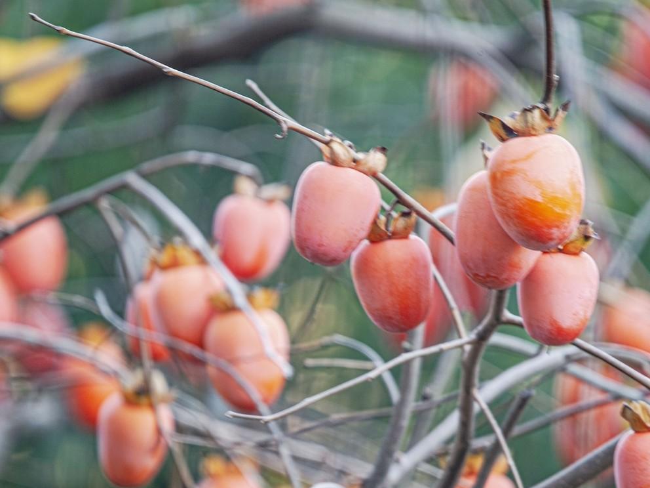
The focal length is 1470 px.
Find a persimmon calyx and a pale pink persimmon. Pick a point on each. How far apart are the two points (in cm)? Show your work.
Persimmon calyx: at (526, 121), depth ≈ 70.0 cm
Pale pink persimmon: at (537, 189), depth ≈ 68.5 cm
Gap across the image ≈ 3.4 cm
Depth gap = 70.0 - 68.5 = 1.5 cm
Straight-line distance = √(gap across the image² + depth gap²) = √(3.4² + 1.5²) = 3.7 cm
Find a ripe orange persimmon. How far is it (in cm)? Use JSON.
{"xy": [487, 241], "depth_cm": 71.6}
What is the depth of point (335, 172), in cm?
75.0
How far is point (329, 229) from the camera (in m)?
0.743
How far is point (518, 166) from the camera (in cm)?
68.9
